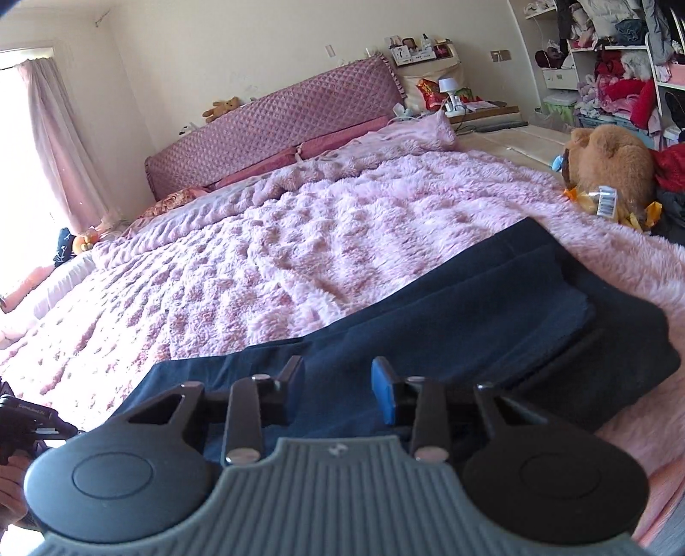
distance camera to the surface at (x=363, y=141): 1.20 m.
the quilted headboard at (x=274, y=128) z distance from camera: 2.01 m.
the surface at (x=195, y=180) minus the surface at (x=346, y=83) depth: 0.35 m.
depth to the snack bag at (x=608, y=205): 0.27 m.
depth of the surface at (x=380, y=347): 0.23 m.
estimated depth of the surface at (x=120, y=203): 1.84 m.
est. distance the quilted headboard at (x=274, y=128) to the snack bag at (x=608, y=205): 2.14 m.
